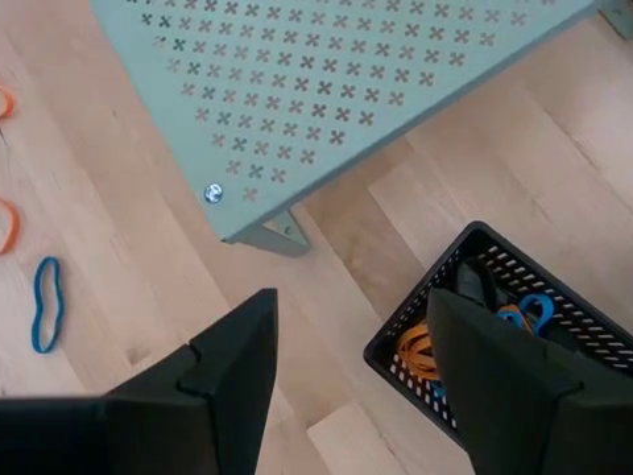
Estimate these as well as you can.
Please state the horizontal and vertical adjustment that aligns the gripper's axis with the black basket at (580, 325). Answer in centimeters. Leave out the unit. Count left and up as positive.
-15.5, -9.2

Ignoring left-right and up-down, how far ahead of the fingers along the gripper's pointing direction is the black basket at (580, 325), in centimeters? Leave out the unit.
13.6

